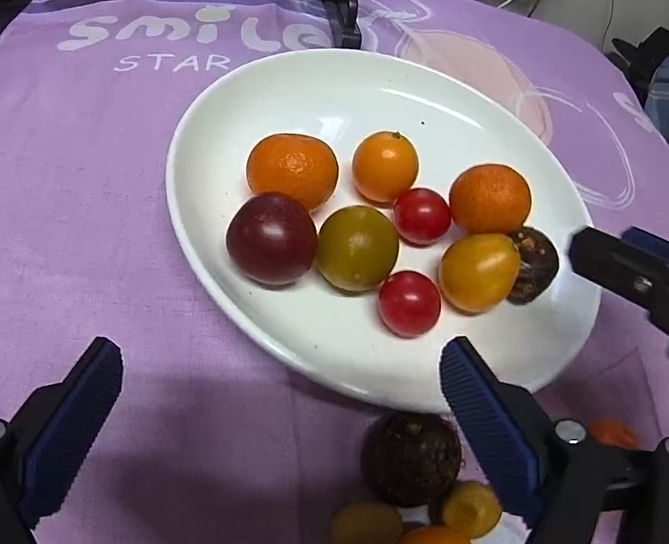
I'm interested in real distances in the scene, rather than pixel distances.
### What's the length of the vector from the point at (236, 294) to the point at (612, 288)?
I get 148 mm.

### How far away from the viewer does the point at (110, 505) sit?
That's 134 mm.

### Compute the norm of the vector from the point at (36, 37) to the point at (416, 367).
Estimated: 392 mm.

### Report the depth value at the point at (612, 288).
The depth is 133 mm.

### i need the depth for the point at (621, 253)
Roughly 128 mm from the viewpoint.

